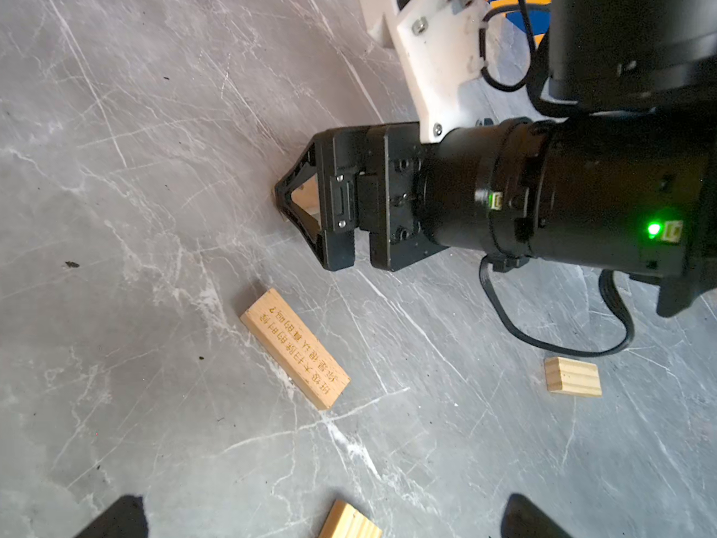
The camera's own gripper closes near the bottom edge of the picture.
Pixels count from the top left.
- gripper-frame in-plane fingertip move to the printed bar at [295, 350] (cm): 1.6 left and 3.8 down
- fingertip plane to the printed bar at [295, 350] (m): 0.130
